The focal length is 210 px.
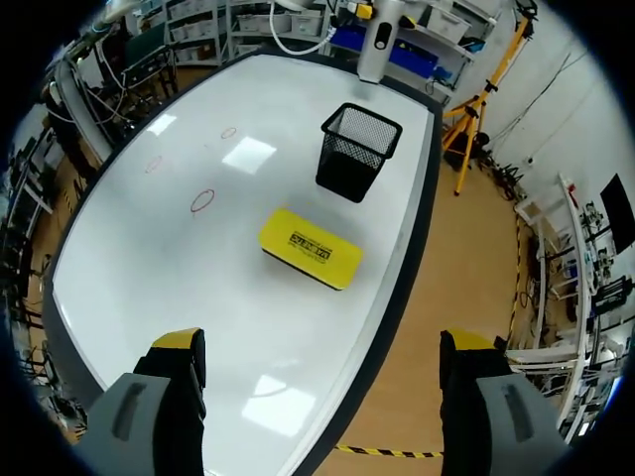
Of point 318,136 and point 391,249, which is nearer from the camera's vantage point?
point 391,249

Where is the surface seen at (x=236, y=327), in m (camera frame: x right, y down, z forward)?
(-0.095, 0.094, 0.204)

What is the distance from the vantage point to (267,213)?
0.258 metres

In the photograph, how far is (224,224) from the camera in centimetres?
24.5

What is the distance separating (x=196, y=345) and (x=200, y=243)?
0.190 m

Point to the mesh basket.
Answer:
(357, 150)

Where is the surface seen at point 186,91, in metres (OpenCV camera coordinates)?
(-0.359, -0.397, 0.351)

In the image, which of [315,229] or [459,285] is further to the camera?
[459,285]

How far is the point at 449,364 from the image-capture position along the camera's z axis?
0.209ft

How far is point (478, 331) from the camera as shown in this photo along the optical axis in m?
1.028

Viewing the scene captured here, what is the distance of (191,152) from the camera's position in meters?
0.280

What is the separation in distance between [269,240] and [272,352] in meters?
0.123

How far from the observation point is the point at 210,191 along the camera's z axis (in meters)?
0.259

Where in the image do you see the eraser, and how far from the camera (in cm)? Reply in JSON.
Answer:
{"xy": [309, 247], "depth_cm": 22.1}

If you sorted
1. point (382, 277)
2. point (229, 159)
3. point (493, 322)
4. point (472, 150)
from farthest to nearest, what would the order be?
point (472, 150) → point (493, 322) → point (229, 159) → point (382, 277)

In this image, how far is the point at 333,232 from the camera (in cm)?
26.1

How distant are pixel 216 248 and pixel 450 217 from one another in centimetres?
151.4

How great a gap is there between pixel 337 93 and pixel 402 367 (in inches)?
47.23

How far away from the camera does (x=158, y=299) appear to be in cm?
19.6
